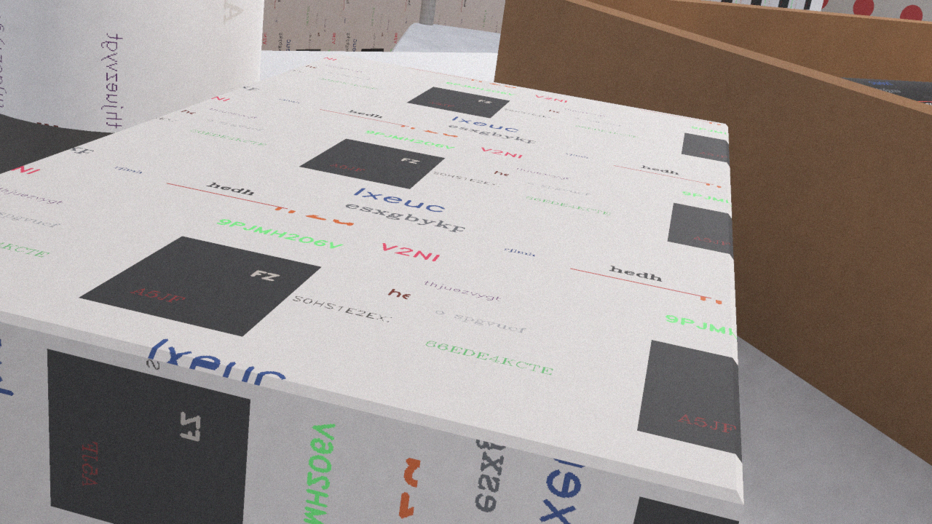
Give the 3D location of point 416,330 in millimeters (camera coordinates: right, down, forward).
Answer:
(-5, 8, 109)

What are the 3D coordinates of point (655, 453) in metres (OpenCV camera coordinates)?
(0.018, 0.018, 0.091)

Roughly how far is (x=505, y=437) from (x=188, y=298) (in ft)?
0.13

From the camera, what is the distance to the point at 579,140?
0.670 feet

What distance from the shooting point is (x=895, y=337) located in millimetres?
233

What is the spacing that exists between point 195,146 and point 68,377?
0.232ft

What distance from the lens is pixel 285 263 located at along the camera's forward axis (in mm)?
122

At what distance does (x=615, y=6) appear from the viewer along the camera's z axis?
0.40 metres

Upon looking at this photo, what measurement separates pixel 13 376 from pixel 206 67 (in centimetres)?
16.4

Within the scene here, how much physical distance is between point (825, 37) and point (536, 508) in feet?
1.37

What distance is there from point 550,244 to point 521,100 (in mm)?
101

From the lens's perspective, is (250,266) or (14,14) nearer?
(250,266)

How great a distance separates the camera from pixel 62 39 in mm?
236

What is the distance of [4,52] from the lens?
241mm

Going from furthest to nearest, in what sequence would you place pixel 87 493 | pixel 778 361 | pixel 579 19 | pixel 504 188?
pixel 579 19 > pixel 778 361 > pixel 504 188 > pixel 87 493

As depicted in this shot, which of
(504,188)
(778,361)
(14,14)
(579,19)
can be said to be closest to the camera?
(504,188)

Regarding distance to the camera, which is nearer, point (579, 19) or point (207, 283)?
point (207, 283)

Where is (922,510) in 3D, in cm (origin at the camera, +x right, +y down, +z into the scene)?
(9.6, 5.2, 20.7)

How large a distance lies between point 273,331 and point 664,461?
1.67 inches

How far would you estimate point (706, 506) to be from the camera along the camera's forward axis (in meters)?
0.09

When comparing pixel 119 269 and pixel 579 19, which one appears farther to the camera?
pixel 579 19

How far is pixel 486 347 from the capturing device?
10.7 cm

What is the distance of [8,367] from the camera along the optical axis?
101mm
